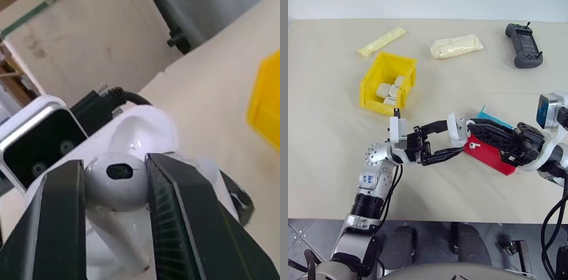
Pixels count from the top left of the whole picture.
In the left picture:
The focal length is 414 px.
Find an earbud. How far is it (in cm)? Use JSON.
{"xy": [120, 173], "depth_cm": 10.6}
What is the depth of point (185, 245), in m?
0.065
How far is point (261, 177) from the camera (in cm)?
38.7
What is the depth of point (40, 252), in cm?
6.4
